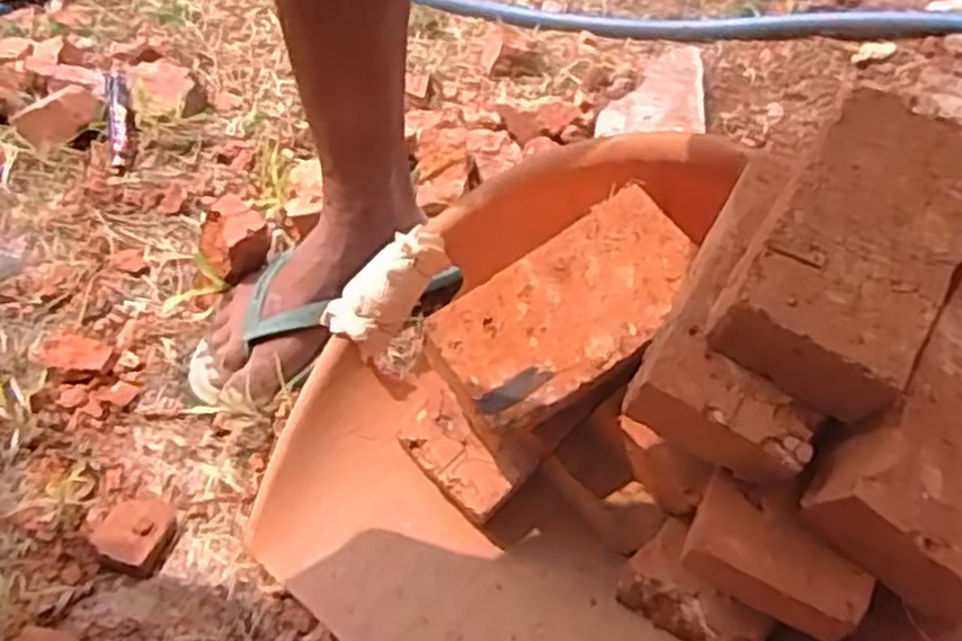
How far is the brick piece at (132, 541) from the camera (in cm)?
55.3
